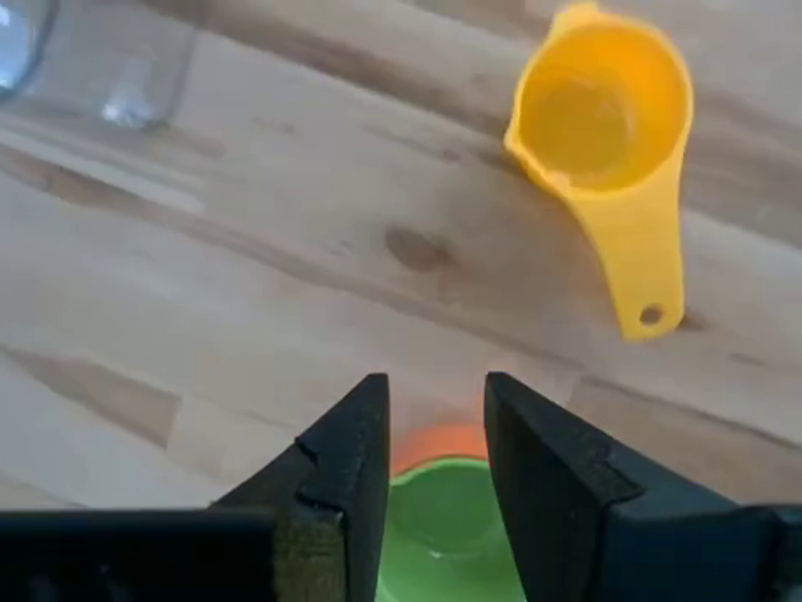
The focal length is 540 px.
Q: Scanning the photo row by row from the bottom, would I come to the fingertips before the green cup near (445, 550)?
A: No
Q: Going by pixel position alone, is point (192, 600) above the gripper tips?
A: No
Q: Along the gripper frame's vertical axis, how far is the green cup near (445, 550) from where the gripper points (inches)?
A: down by 6
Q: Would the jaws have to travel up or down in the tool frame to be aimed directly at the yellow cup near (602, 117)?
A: up
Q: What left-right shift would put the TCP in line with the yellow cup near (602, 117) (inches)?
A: right by 4
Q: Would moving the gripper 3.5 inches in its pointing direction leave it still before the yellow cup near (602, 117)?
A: Yes
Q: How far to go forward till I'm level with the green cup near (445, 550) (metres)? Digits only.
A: 0.10
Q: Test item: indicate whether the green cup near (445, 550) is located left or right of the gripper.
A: right
